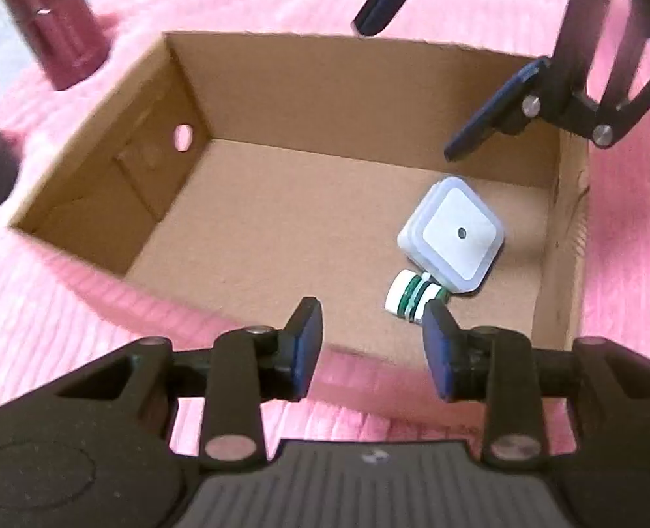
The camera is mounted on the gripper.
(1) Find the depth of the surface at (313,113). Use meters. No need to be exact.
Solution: About 0.40 meters.
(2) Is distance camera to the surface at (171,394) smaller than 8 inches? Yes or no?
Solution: Yes.
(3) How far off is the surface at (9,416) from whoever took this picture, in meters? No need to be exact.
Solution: About 0.06 meters.
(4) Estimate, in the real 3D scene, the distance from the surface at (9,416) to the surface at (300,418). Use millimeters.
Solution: About 262 millimeters.
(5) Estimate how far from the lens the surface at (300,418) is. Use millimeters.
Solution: About 313 millimeters.
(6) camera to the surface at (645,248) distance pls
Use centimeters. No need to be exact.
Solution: About 32 centimeters.
